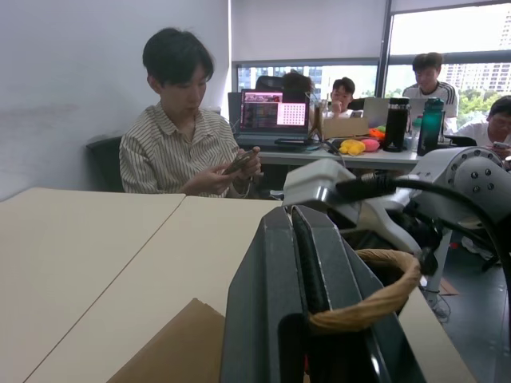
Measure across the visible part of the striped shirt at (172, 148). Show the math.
True size ≈ 40.9 cm
Edges: (120, 148), (237, 148)
Size in the image = 237 - 120 = 117 px
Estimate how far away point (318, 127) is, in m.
1.42
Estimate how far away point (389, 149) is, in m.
1.31
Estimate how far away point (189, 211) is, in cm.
72.2
